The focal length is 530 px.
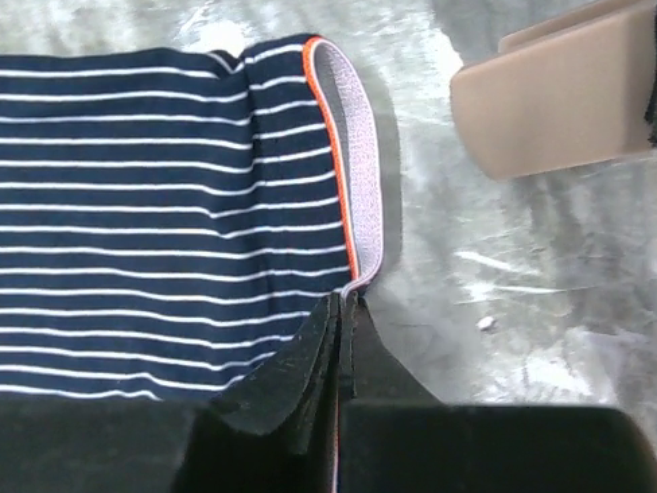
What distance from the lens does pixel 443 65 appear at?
140 millimetres

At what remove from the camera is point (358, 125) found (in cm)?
14.3

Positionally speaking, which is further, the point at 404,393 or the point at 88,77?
the point at 88,77

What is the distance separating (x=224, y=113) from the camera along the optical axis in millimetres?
146

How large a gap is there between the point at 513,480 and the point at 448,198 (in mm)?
122

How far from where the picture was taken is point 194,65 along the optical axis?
14.6cm

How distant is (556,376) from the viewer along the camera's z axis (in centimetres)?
15.4

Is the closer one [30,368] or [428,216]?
[428,216]

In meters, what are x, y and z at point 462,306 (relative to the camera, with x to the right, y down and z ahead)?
(0.039, 0.018, 0.153)

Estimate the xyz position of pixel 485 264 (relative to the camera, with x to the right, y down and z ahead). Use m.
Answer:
(0.045, 0.005, 0.150)

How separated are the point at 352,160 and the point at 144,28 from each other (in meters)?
0.07

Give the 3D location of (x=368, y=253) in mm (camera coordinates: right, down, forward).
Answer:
(11, 2, 150)

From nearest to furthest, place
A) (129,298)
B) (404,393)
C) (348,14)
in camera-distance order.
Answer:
(404,393), (348,14), (129,298)

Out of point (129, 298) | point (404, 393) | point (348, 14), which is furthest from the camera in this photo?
point (129, 298)

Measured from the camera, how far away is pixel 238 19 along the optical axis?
145 mm

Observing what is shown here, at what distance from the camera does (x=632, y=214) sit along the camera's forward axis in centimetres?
14.1

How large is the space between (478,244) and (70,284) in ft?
0.40

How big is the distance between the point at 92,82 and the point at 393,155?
0.09 m

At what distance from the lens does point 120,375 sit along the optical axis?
0.17m

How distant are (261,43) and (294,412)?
0.345ft

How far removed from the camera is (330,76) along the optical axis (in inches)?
5.55

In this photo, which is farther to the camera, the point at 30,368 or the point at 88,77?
the point at 30,368

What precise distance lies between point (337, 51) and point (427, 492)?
0.412 feet
